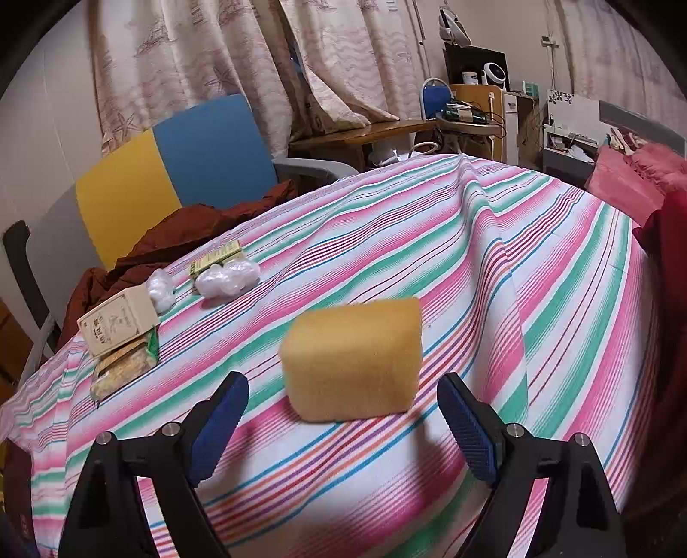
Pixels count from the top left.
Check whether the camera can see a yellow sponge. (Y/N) Y
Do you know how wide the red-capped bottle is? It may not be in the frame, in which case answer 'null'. null
